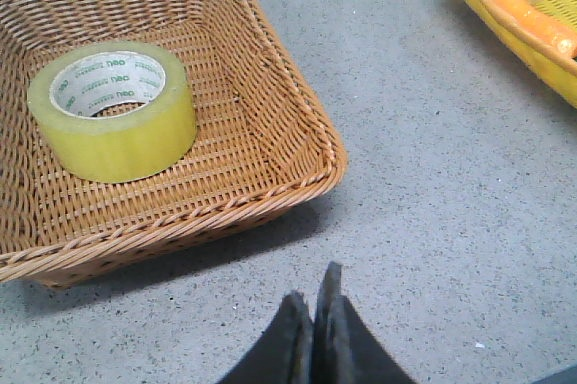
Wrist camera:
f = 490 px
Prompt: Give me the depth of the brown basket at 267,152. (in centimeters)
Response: 39.0

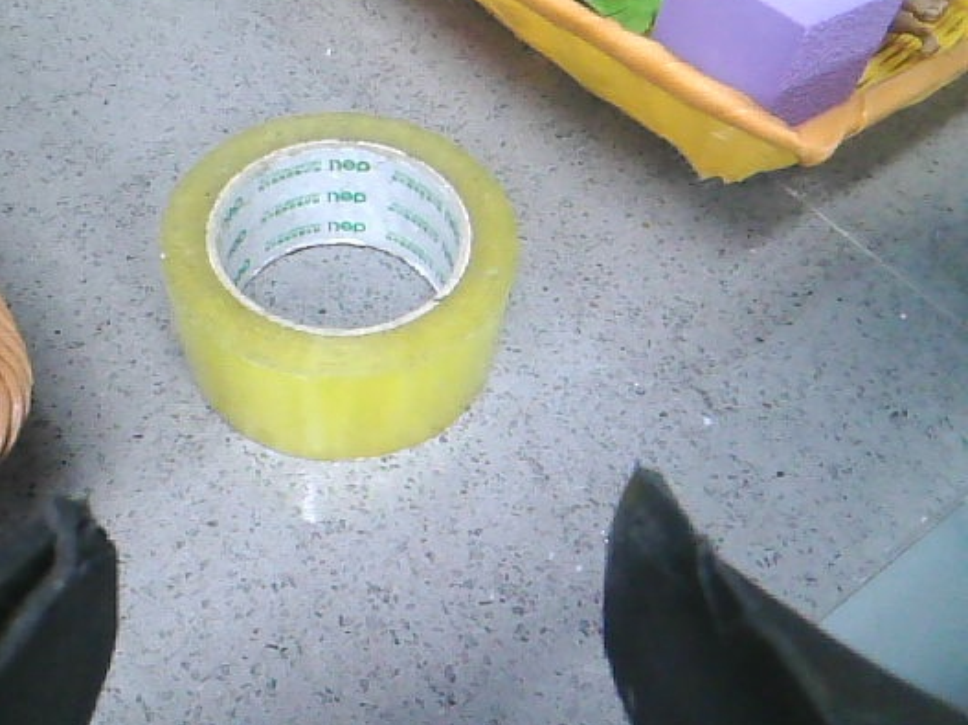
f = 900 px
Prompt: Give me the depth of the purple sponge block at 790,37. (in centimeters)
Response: 30.5

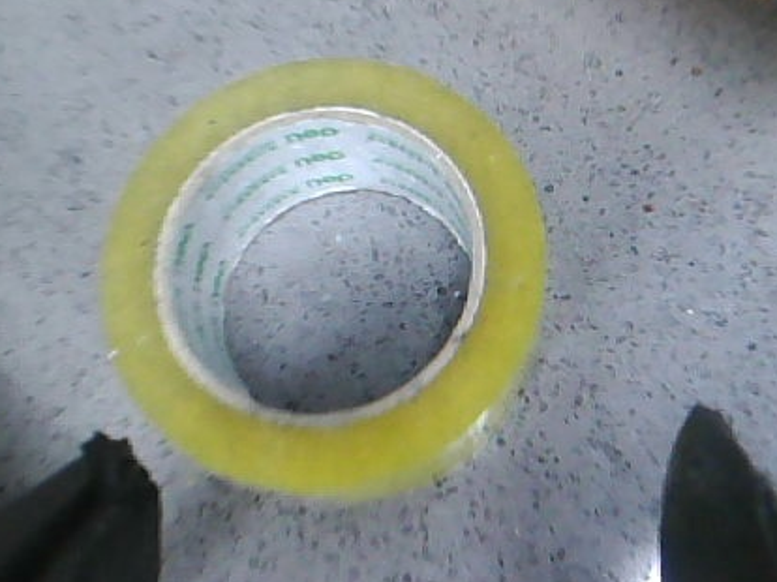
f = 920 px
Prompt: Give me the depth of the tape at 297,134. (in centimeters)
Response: 24.3

